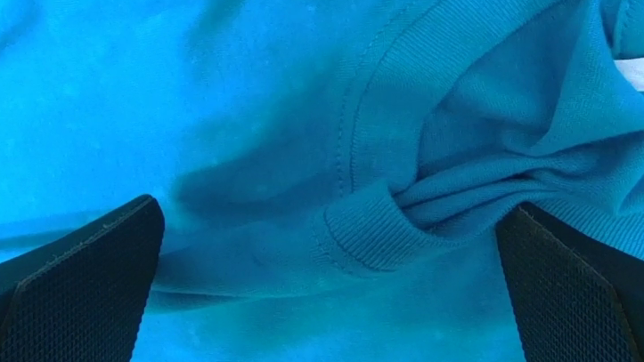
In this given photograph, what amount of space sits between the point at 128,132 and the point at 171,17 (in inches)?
1.35

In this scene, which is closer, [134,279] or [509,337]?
[134,279]

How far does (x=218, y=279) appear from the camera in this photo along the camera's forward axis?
0.159 metres

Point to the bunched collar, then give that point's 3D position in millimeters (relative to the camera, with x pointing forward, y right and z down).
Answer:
[470, 49], at (133, 35, -31)

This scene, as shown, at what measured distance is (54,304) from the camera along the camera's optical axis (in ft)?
0.330

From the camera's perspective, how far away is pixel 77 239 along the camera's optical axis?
0.116 metres

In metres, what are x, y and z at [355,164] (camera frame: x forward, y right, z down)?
(0.147, 0.009, -0.004)

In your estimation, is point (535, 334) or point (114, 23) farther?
point (114, 23)

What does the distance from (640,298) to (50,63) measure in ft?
0.488

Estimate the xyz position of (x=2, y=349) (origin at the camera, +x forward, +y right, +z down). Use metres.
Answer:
(0.087, -0.046, 0.024)

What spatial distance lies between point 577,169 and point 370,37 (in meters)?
0.058

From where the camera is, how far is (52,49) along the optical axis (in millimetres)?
156

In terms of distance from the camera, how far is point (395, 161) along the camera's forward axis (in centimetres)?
14.3

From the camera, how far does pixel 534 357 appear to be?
12.2 centimetres

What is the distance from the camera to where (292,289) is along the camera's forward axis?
0.158 m

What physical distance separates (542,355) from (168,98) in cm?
10.8

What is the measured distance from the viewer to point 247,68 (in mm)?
149
